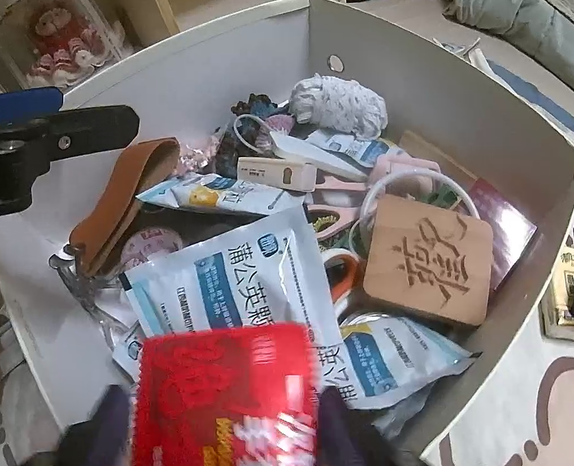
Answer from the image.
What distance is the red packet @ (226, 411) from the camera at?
3.6 in
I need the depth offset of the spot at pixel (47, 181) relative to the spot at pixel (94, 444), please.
5.5 in
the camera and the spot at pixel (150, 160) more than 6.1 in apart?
yes
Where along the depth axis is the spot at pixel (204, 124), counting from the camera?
11.3 in
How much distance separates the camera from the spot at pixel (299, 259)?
6.4 in
